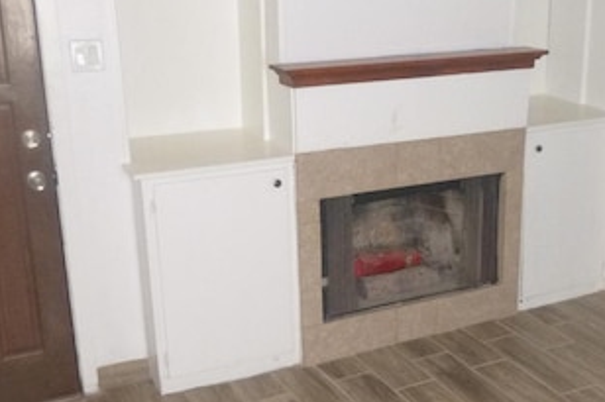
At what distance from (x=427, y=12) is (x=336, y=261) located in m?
1.12

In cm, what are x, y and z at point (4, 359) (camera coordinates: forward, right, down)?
(357, -111, 60)

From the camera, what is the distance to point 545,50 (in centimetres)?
437

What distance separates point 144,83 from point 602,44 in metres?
2.12

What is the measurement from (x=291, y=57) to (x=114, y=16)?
673 millimetres

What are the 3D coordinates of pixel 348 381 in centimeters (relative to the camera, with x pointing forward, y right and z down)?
(370, 19, 74)

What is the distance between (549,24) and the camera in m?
4.53

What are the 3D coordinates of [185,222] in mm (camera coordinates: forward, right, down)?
(3513, -433, 84)

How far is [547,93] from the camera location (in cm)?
464

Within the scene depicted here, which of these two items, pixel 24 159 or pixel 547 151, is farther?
pixel 547 151

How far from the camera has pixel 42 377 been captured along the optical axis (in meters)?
3.64

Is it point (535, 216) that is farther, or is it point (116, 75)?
point (535, 216)

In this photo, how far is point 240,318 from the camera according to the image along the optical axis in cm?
371

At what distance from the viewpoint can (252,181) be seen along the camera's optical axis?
141 inches

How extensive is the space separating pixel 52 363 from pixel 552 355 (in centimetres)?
205

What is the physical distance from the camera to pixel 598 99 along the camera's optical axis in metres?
4.32

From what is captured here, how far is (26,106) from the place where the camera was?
338 cm

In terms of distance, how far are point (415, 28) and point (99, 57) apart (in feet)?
4.19

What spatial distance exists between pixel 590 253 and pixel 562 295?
0.25 meters

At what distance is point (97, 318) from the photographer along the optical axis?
3.67 metres

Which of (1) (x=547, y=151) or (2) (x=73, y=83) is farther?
(1) (x=547, y=151)
